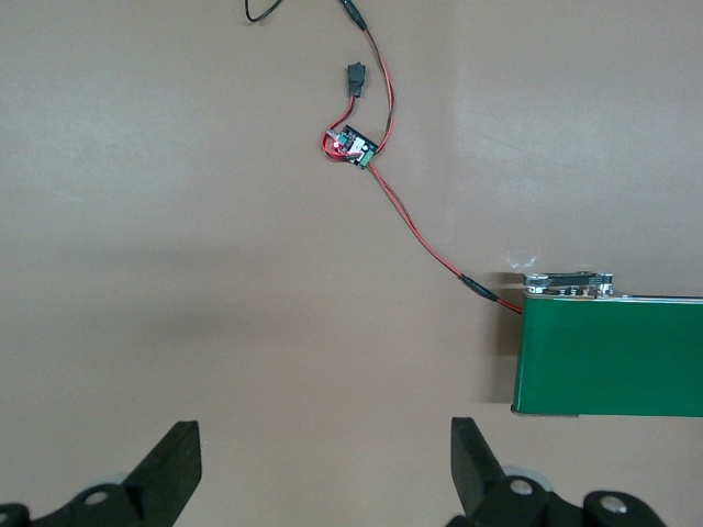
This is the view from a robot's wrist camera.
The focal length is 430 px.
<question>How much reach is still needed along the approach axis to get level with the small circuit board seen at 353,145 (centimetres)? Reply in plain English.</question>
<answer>The axial distance from the jaws to the small circuit board seen at 353,145 is 38.4 centimetres.</answer>
